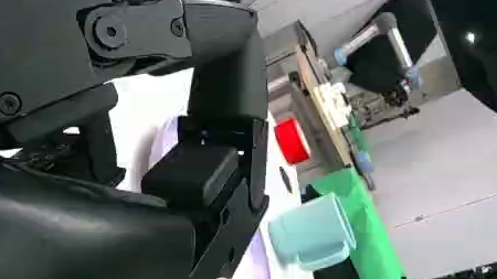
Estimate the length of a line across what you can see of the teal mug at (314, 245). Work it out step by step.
Real size ≈ 8.9 cm
Endpoints: (299, 206), (324, 268)
Apparent size = √((324 − 299)² + (268 − 206)²) = 67 px
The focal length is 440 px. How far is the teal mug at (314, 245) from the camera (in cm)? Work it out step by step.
Distance = focal length × real size ÷ apparent size = 440 × 8.9 ÷ 67 = 58.4 cm
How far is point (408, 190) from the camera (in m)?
2.696
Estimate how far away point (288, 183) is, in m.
0.840
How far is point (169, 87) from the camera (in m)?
0.461
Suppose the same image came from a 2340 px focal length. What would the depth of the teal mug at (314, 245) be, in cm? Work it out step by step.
Distance = focal length × real size ÷ apparent size = 2340 × 8.9 ÷ 67 = 310.8 cm
